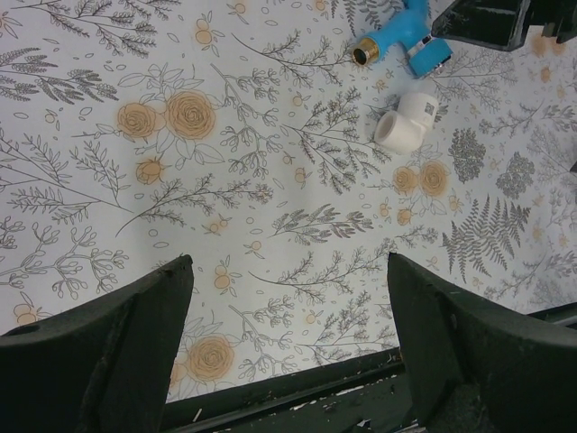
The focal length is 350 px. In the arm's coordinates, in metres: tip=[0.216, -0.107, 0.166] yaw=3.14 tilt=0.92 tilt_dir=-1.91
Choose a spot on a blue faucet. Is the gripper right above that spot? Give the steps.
Blue faucet: at (397, 29)
Spot straight below the gripper: (215, 239)
Offset right in the picture ≈ 0.170 m
Offset up in the picture ≈ 0.198 m
Picture right, in the arm's axes = (cos(yaw), sin(yaw)) = (cos(3.14), sin(3.14)) = (-1.000, 0.002)
Picture up, in the arm's axes = (-sin(yaw), cos(yaw)) = (-0.002, -1.000)
Move = offset right × picture right + offset up × picture up = 0.170 × (-1.000, 0.002) + 0.198 × (-0.002, -1.000) = (-0.170, -0.198) m
Target = tip + move = (0.216, -0.107) + (-0.170, -0.198) = (0.046, -0.305) m
Length of the move = √((-0.170)² + (-0.198)²) = 0.261 m
Lined up (within 0.02 m)? 0.261 ≥ 0.02, so no
